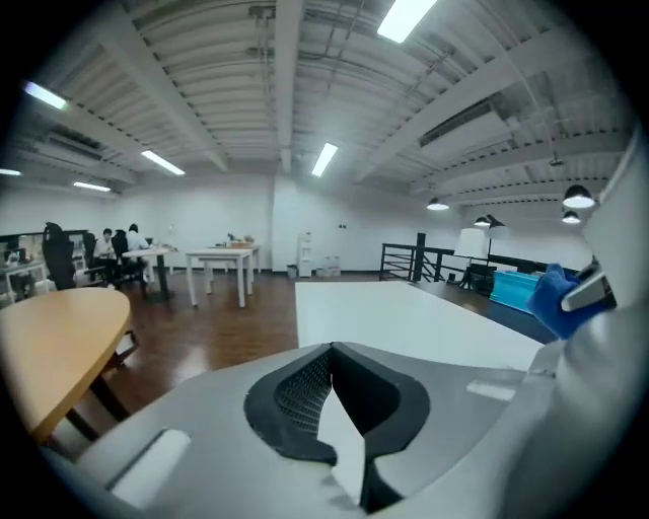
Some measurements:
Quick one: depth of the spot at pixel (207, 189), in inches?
118.9
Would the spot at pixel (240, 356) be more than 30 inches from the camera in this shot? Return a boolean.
true
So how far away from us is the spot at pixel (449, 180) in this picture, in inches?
114.8
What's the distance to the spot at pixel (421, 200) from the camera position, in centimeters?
440.4
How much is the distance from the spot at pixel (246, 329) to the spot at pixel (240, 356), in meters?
0.401
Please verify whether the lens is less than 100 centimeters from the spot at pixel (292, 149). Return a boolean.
false
